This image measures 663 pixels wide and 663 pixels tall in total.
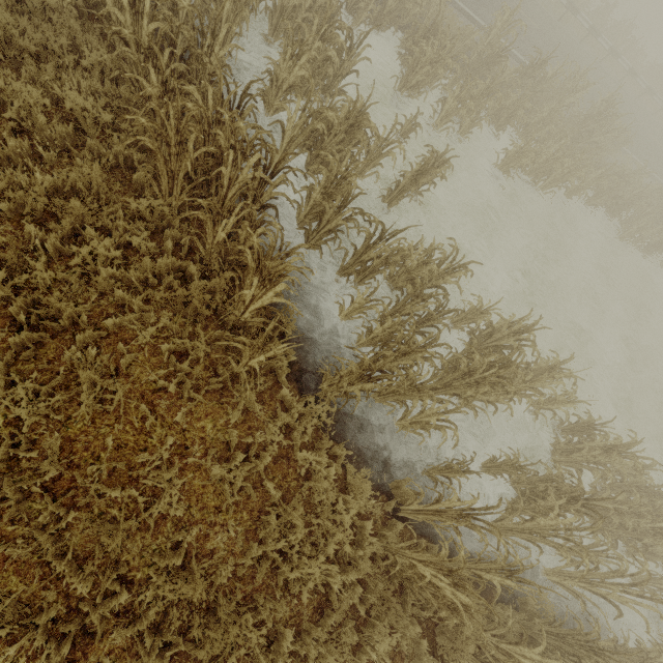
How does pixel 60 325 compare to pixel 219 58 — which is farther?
pixel 219 58

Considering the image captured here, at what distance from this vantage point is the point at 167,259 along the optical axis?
4.50m

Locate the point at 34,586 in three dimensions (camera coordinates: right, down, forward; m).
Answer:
(-2.96, 2.55, 3.30)

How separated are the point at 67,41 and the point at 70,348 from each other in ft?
14.1

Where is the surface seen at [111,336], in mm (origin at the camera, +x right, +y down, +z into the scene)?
(-2825, 60, 4254)

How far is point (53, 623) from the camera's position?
3.29 m

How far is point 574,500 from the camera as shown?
19.5ft

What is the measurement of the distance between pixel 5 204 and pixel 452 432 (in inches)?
305

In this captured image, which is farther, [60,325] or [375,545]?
[375,545]

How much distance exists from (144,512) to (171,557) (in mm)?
602

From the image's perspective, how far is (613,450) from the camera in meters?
6.86

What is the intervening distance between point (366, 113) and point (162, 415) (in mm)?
6206

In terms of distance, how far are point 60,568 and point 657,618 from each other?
12.1 m

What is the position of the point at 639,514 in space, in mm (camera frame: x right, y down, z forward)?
(6261, 3714, 6734)

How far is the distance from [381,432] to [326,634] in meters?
2.80

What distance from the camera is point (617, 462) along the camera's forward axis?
6922mm

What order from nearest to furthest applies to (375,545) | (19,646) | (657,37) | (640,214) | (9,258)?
(19,646), (9,258), (375,545), (640,214), (657,37)

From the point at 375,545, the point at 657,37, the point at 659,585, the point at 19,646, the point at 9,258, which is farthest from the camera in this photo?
the point at 657,37

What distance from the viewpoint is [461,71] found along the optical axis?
10.0 metres

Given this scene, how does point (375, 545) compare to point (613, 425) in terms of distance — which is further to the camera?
point (613, 425)

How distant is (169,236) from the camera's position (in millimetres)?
4855

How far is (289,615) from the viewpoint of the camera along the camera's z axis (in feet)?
13.9

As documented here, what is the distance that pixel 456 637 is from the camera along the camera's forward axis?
16.2 ft
